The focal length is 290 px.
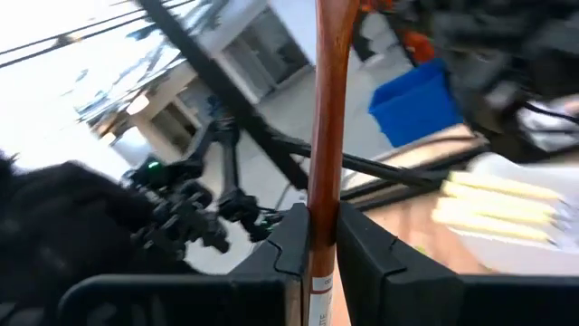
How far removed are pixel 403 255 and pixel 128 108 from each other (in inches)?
187.02

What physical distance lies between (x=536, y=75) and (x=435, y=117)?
6.708 feet

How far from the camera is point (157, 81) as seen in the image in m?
4.188

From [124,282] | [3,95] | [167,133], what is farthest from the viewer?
[167,133]

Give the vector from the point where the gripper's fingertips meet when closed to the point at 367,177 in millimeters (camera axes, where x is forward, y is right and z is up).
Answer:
(573, 168, -7)

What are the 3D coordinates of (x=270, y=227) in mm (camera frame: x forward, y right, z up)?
(814, -55, -171)

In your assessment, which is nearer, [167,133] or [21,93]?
[21,93]

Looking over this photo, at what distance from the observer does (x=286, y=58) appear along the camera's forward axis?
15.938 ft

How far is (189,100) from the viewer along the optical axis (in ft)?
14.317

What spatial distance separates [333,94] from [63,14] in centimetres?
428.8

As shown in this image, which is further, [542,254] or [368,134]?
[368,134]

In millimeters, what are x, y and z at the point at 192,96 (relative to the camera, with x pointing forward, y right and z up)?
(4356, -1468, 1035)

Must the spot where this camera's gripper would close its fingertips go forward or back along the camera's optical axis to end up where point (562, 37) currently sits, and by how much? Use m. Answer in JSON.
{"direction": "forward", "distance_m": 0.085}

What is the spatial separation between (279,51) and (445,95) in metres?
3.403

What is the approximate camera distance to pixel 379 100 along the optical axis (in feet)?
7.518

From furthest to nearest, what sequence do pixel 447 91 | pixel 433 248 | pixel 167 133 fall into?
1. pixel 167 133
2. pixel 447 91
3. pixel 433 248

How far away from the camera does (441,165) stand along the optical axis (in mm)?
539

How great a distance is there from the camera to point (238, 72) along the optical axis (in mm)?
4798

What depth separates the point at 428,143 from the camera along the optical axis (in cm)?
64.9

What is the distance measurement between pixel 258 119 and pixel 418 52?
2099 millimetres

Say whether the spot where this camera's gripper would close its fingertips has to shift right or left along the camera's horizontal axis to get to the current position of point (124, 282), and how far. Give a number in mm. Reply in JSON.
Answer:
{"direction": "left", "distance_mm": 30}

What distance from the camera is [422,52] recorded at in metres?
2.211

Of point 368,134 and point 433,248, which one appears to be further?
point 368,134

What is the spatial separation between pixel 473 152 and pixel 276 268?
0.564 metres

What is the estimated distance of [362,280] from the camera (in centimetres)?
7.0

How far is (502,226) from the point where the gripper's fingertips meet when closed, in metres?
0.307

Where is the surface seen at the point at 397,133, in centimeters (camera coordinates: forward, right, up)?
(219.0, 79.8, 24.2)
